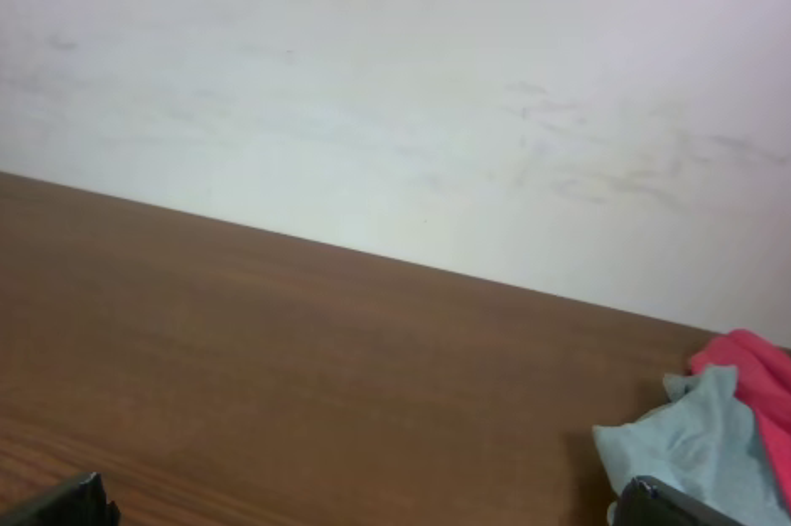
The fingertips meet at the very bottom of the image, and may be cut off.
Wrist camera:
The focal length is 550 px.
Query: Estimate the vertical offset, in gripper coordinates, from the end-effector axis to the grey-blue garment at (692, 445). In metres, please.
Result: You'd move 0.163 metres down.
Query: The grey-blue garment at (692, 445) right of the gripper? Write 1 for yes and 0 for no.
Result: 1
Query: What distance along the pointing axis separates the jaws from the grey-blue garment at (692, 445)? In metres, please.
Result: Around 0.215 metres forward.
